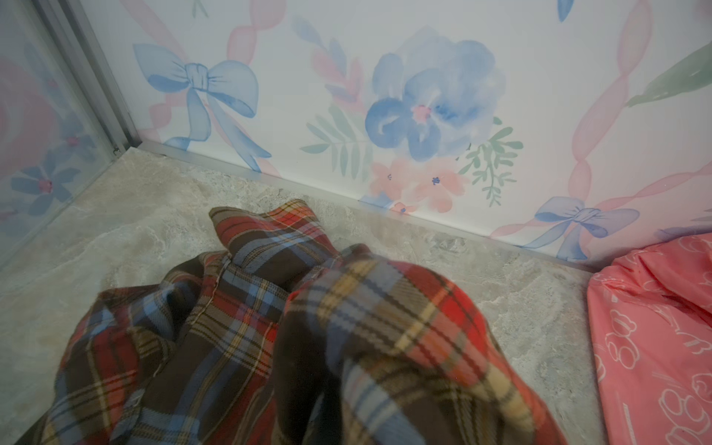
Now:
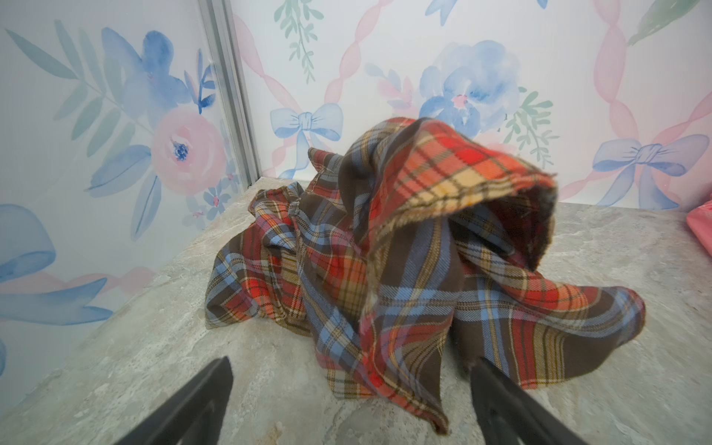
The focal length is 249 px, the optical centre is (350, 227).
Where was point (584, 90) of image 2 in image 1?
[560, 141]
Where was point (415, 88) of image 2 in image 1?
[367, 78]
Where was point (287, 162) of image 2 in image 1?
[176, 127]
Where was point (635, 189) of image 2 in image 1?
[561, 241]
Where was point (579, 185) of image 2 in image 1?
[516, 227]
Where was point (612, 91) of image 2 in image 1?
[585, 151]
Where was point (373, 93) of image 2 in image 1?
[305, 67]
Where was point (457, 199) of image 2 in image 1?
moved
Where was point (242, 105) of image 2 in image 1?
[71, 22]
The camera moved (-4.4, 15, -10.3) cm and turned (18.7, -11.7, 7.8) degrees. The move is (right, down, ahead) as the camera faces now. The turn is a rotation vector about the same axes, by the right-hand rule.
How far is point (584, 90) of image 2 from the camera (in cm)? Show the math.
In image 1: (560, 141)
Lens distortion: small, but non-square pixels can throw off triangulation
Depth ~ 37.4 cm
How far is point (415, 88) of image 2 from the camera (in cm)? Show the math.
In image 1: (367, 78)
Lens distortion: small, but non-square pixels can throw off triangulation
Depth ~ 41.1 cm
